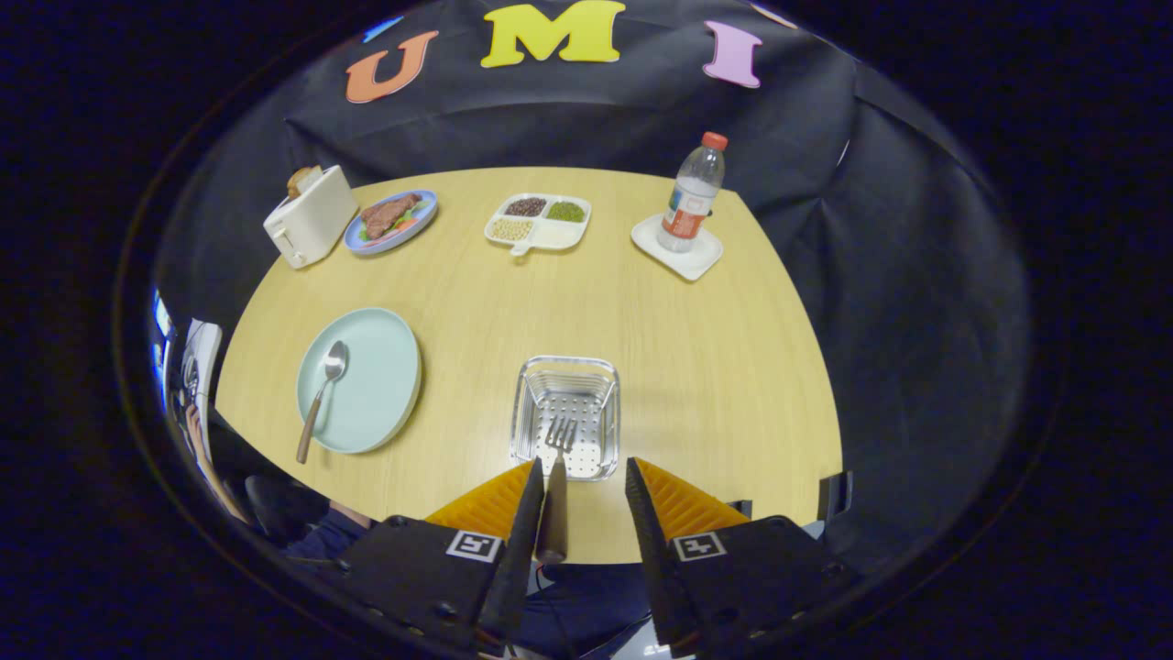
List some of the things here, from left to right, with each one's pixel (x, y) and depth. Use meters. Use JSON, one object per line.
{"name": "light blue plate", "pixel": [377, 391], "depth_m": 0.275}
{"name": "cooked meat", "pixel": [378, 218], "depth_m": 0.414}
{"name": "blue oval plate", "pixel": [425, 211], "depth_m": 0.456}
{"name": "bread slice", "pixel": [490, 508], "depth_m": 0.086}
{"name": "white divided tray", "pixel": [543, 233], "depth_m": 0.434}
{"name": "silver metal basket", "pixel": [550, 388], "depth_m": 0.283}
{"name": "bread slice", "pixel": [681, 508], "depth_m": 0.087}
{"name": "plastic water bottle", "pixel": [700, 176], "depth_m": 0.317}

